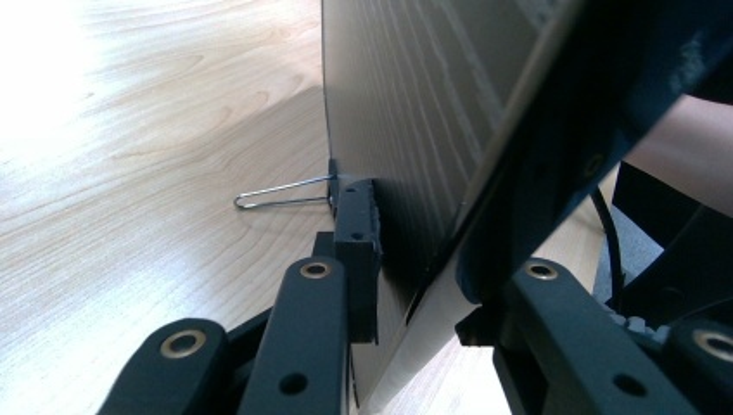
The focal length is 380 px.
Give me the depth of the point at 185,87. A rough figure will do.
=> 308 mm.
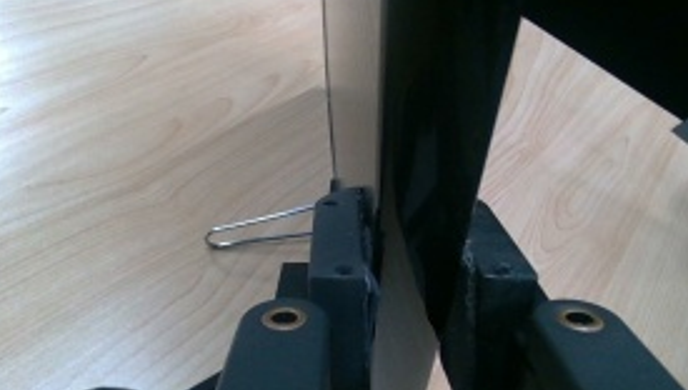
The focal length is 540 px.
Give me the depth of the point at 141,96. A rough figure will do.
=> 346 mm.
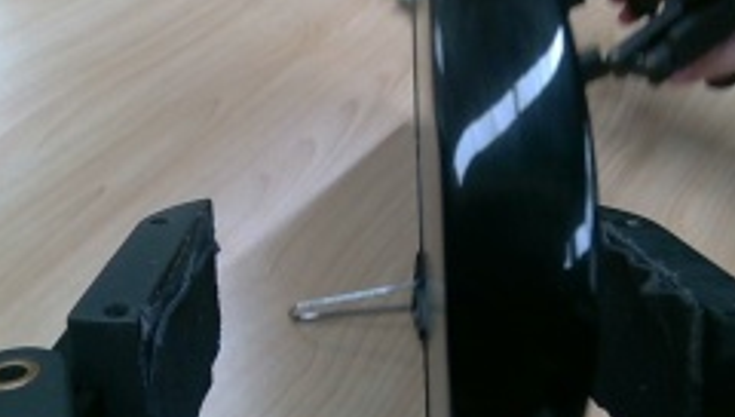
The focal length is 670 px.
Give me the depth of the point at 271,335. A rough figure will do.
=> 347 mm.
